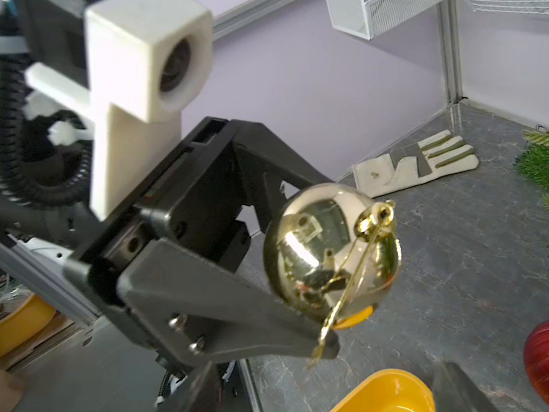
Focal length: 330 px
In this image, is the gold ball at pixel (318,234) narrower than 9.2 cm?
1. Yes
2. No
1
